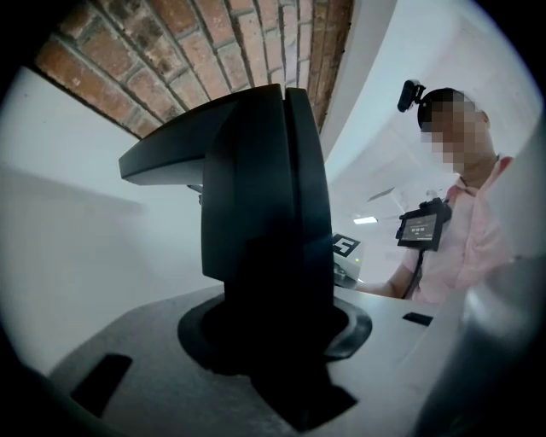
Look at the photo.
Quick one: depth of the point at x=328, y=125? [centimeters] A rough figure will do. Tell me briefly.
Relative to the camera, the point at x=328, y=125 sits at a depth of 58 cm.
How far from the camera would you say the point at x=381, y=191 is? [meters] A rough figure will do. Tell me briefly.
In camera coordinates, the point at x=381, y=191 has a depth of 2.10 m.
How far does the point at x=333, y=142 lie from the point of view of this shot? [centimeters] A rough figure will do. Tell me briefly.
In this image, the depth of the point at x=333, y=142 is roughly 65 cm.
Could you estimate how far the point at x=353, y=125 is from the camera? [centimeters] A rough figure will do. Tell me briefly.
The camera is separated from the point at x=353, y=125 by 53 cm.
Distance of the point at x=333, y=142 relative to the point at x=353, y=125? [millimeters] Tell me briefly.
Measured point to point, the point at x=353, y=125 and the point at x=333, y=142 are 149 mm apart.
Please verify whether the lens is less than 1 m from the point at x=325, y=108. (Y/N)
Y
